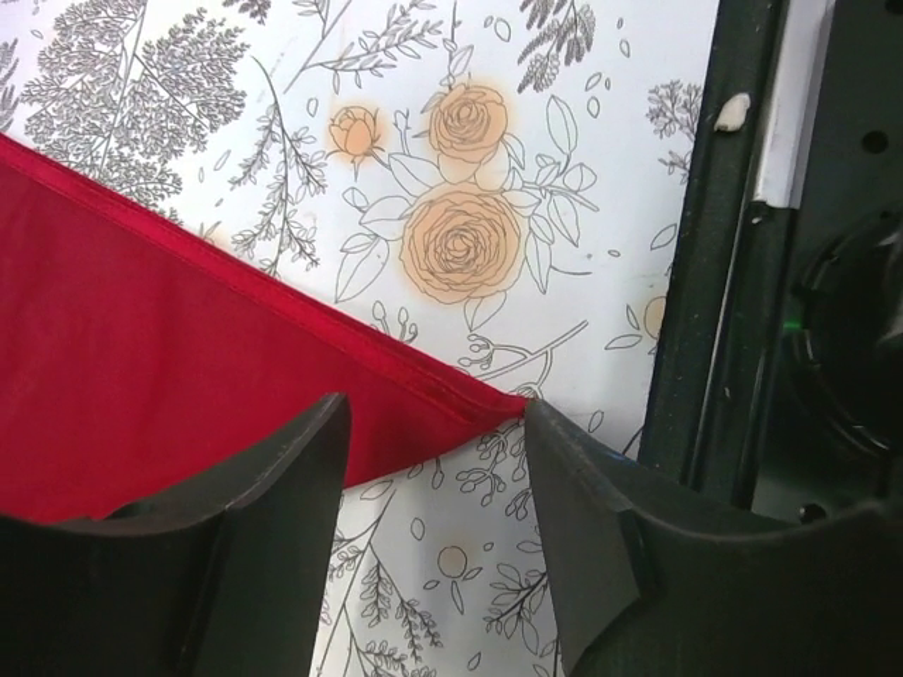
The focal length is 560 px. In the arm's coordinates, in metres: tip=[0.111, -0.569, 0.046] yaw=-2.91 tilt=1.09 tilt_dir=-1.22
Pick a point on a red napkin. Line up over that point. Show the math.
Red napkin: pixel (155, 356)
Going straight down, the gripper lands at: (447, 415)
Offset right in the image ≈ -0.108 m
Offset up in the image ≈ 0.022 m
Image right, in the arm's axes = (cos(yaw), sin(yaw)) = (cos(-2.91), sin(-2.91)) = (-0.973, -0.230)
Image up, in the arm's axes = (-sin(yaw), cos(yaw)) = (0.230, -0.973)
Move = offset right × image right + offset up × image up = -0.108 × (-0.973, -0.230) + 0.022 × (0.230, -0.973) = (0.110, 0.003) m
Target = tip + move = (0.111, -0.569) + (0.110, 0.003) = (0.221, -0.566) m
Length of the move = √(0.110² + 0.003²) = 0.110 m
Lined up already (within 0.02 m)? 0.110 ≥ 0.02, so no
